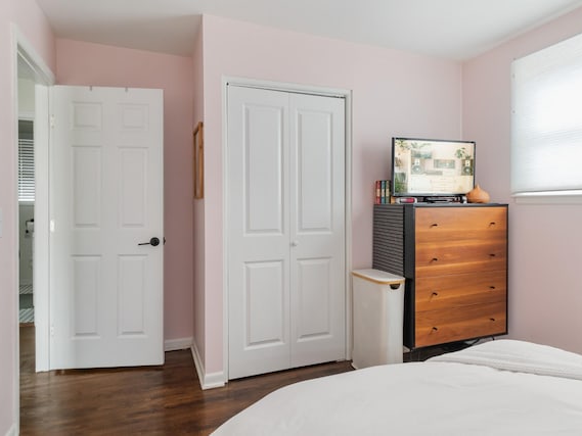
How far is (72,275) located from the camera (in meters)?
2.85

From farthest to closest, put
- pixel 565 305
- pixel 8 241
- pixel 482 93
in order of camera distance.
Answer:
pixel 482 93, pixel 565 305, pixel 8 241

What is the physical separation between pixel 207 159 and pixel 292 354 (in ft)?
5.26

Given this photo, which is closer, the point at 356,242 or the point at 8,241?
the point at 8,241

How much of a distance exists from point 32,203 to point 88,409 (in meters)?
3.78

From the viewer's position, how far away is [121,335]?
291 centimetres

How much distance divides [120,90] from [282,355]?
7.91 ft

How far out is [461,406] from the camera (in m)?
0.97

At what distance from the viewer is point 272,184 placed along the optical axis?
2.77 meters

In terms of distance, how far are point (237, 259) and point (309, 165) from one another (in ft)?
2.99

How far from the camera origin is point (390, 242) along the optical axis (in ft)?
9.33

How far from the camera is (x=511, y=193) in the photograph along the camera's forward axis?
2.90m

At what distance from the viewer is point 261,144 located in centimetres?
273

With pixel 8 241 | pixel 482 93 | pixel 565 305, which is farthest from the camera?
pixel 482 93

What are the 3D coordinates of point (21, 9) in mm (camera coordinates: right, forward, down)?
(-1559, 2159, -1210)

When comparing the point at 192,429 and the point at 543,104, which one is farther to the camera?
the point at 543,104

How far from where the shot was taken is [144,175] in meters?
2.95

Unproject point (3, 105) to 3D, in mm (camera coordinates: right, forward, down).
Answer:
(-1460, 1894, -572)

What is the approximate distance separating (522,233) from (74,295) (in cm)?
348

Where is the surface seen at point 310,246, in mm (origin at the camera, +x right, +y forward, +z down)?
(154, 2908, 226)

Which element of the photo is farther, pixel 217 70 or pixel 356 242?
pixel 356 242

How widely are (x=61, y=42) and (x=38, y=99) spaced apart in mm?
539

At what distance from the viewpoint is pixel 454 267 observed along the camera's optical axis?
2.70 metres
